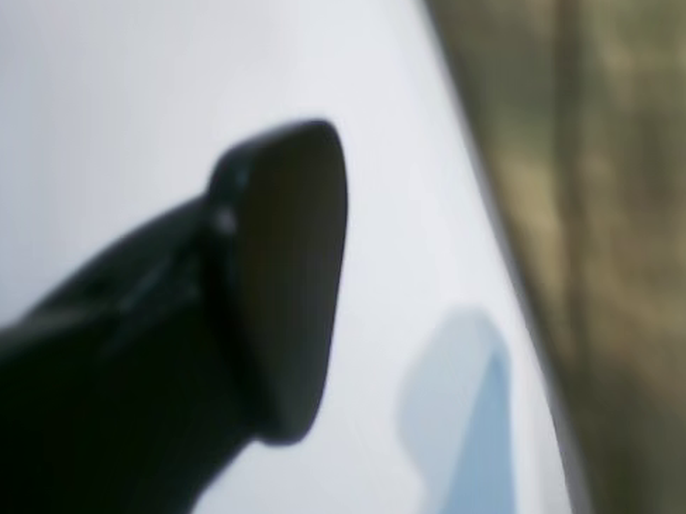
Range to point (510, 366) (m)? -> 0.190 metres
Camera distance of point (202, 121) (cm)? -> 21.3 centimetres
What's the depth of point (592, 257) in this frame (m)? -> 0.190 metres
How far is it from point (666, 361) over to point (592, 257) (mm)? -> 33 millimetres
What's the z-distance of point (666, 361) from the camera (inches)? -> 7.2 inches
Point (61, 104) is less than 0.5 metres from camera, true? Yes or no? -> Yes
